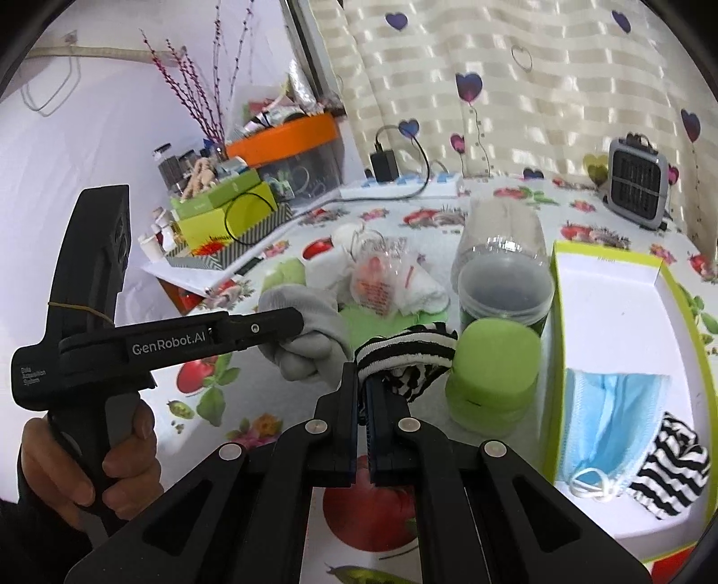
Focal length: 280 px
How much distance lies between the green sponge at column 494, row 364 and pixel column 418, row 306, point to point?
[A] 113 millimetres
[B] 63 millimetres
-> [A] 113 millimetres
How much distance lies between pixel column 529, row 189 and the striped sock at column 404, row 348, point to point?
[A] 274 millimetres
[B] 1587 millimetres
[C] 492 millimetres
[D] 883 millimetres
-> [C] 492 millimetres
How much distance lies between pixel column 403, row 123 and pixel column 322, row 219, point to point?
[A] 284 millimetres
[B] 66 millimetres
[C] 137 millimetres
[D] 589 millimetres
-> [A] 284 millimetres
